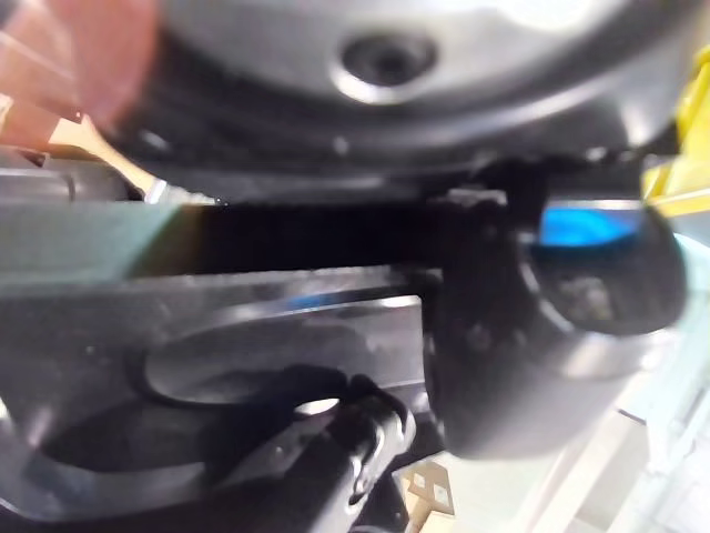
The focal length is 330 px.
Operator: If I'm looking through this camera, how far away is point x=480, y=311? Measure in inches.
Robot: approximately 2.7 inches
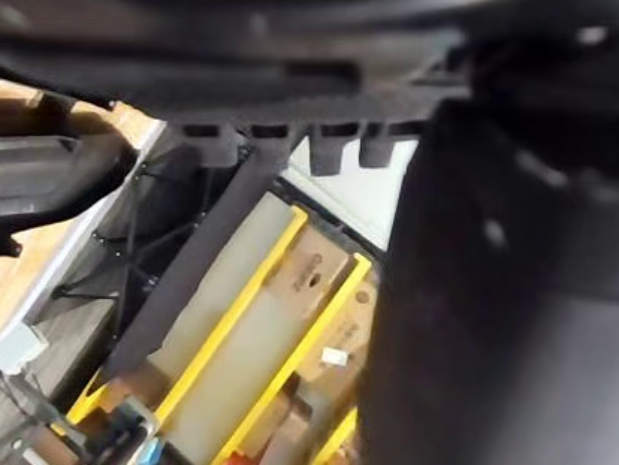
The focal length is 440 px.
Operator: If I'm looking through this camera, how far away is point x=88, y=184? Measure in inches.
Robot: approximately 20.0 inches
